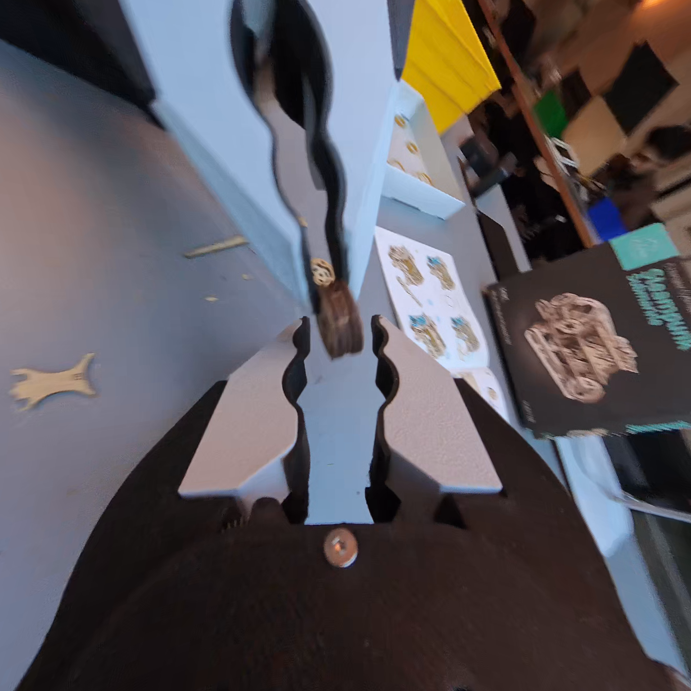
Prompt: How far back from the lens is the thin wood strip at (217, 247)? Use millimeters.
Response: The thin wood strip at (217, 247) is at a depth of 186 millimetres.

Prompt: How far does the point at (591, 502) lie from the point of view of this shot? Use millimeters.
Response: From where the picture was taken, the point at (591, 502) is about 379 millimetres away.

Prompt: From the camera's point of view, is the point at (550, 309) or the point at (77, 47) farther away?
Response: For the point at (77, 47) versus the point at (550, 309), the deeper object is the point at (550, 309).

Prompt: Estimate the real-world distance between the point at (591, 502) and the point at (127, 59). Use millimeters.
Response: The point at (591, 502) and the point at (127, 59) are 555 millimetres apart.

